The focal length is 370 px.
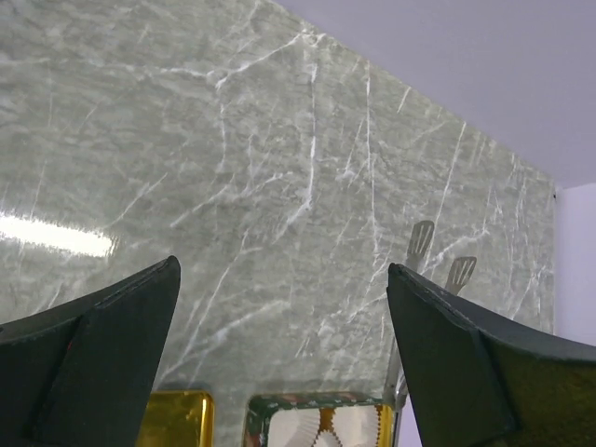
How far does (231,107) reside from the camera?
442mm

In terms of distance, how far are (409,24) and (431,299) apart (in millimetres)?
508

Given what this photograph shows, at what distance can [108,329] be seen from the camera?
0.310 feet

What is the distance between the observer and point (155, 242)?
14.87 inches

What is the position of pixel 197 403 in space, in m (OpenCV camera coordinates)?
(-0.102, 0.184, 0.373)

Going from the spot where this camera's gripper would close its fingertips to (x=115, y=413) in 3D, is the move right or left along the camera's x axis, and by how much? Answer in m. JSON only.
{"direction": "left", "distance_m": 0.044}

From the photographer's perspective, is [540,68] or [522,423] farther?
[540,68]

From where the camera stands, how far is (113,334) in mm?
97

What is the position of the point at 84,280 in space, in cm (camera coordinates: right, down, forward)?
(-20.0, 5.2, 34.1)

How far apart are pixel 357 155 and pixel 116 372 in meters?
0.478

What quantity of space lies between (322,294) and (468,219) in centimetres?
34.2

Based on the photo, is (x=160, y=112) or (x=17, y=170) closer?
(x=17, y=170)

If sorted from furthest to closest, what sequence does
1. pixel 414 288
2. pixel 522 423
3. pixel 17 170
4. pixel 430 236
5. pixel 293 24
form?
pixel 430 236 > pixel 293 24 > pixel 17 170 > pixel 414 288 > pixel 522 423

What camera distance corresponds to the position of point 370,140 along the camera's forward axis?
55.2 cm

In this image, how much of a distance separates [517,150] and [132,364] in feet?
2.774

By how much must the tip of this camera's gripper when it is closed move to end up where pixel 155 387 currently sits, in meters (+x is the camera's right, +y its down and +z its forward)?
(-0.135, 0.143, 0.210)

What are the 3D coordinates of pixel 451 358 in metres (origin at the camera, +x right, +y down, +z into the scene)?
(0.038, 0.032, 0.088)

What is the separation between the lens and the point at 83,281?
340 millimetres

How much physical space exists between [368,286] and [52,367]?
0.468m

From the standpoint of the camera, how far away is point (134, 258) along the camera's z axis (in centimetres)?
36.5

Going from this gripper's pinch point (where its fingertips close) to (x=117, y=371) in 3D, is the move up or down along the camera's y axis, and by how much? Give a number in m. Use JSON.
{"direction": "down", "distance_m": 0.022}

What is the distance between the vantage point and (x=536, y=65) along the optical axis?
1.724ft

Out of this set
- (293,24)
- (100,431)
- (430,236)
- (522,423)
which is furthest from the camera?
(430,236)

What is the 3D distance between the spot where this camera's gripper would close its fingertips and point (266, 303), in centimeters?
29.4

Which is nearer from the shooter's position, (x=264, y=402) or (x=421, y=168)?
(x=264, y=402)

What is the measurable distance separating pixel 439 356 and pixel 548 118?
0.713m

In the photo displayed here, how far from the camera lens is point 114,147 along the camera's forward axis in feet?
1.210
